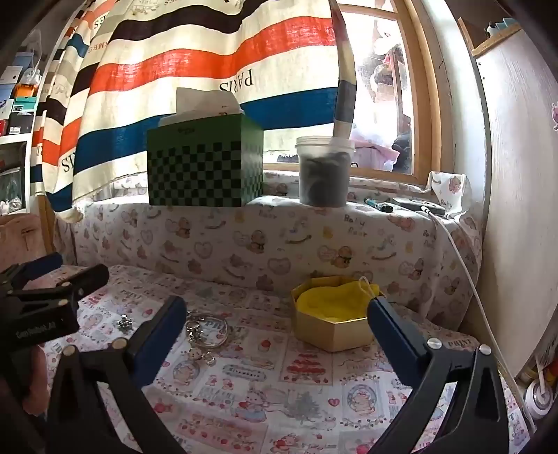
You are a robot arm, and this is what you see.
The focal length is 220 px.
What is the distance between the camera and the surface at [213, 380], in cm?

That's 16.8 centimeters.

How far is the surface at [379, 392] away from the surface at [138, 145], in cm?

The distance is about 51.5 centimeters.

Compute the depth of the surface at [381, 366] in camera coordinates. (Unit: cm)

That's 18.0 centimeters.

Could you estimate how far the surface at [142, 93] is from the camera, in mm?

The depth is 280 millimeters.

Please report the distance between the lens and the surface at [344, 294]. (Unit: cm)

The surface at [344, 294] sits about 29.1 centimeters away.

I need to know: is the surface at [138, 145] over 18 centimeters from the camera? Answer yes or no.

yes

